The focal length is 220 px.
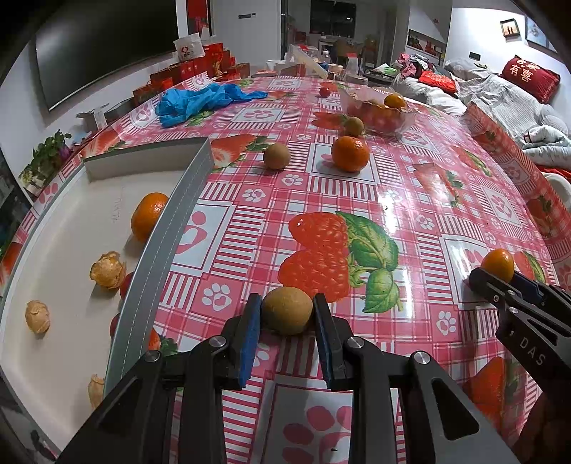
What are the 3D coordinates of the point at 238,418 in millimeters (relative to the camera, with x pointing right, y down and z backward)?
(-26, 92, -87)

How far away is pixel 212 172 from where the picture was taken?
0.208 meters

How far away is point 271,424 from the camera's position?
8.6cm

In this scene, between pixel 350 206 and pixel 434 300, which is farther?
pixel 350 206

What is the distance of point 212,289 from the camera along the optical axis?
5.24 inches

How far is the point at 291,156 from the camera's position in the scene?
224mm

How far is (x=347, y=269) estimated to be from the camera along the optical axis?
0.470 ft

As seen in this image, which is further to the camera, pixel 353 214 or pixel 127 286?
pixel 353 214

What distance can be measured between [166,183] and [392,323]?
231 mm

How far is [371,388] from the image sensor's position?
0.053 metres

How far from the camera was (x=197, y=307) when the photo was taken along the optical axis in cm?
12.5

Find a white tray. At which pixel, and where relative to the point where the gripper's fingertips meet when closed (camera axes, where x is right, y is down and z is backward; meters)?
(186, 199), offset (-0.079, -0.070, -0.027)

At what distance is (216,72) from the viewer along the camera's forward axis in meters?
1.828

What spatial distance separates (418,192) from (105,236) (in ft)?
1.027

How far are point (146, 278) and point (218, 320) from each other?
0.050 m

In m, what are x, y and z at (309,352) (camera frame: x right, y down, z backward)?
(0.012, 0.060, -0.111)

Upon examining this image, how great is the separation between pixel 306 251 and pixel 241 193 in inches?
3.17

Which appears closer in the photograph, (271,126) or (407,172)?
(407,172)

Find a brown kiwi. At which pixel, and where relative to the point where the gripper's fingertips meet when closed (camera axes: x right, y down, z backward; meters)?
[287,314], offset (0.000, 0.000, 0.027)
